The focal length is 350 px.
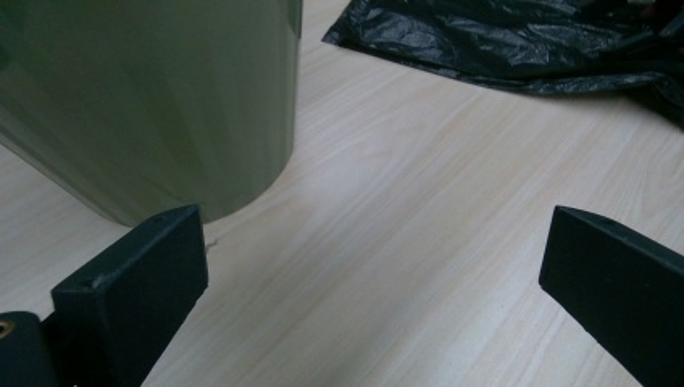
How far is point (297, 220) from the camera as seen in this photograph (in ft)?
0.771

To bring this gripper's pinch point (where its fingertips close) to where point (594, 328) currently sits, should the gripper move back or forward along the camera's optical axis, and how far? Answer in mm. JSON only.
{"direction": "back", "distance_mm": 38}

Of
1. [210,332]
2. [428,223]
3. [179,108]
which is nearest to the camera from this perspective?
[179,108]

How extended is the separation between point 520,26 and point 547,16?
0.051 m

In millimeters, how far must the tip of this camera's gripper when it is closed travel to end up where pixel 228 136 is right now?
99

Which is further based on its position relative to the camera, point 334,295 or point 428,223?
point 428,223

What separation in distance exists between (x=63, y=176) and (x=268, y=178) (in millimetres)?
110

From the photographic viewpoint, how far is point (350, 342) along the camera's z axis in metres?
0.196

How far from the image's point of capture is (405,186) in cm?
25.6

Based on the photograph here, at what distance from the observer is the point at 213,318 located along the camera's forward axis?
0.649 ft

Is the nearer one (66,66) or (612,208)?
(66,66)

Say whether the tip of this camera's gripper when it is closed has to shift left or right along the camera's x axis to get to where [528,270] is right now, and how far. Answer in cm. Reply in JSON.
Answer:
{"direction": "right", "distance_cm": 11.1}

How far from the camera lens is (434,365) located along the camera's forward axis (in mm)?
192

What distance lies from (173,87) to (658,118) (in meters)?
0.392

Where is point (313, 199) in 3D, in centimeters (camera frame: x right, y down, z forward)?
(-2.0, 0.4, 24.4)

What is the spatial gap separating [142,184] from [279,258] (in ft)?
0.289

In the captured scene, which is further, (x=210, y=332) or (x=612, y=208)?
(x=612, y=208)

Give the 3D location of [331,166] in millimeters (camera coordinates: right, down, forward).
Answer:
(-8, -20, 261)

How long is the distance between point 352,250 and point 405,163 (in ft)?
0.274

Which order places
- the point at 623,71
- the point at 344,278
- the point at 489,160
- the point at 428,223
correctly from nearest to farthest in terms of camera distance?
the point at 344,278 < the point at 428,223 < the point at 489,160 < the point at 623,71

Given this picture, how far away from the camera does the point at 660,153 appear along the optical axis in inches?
11.32

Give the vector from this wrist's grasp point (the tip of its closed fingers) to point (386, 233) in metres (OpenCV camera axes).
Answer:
(0.020, 0.019, 0.120)

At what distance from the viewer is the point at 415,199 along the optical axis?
25.0 cm

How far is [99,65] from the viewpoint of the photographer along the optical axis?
114 mm

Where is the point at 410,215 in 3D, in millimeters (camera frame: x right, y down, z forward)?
(47, 15, 242)

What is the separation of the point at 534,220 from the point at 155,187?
0.242 meters

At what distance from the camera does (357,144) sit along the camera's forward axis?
10.81 inches
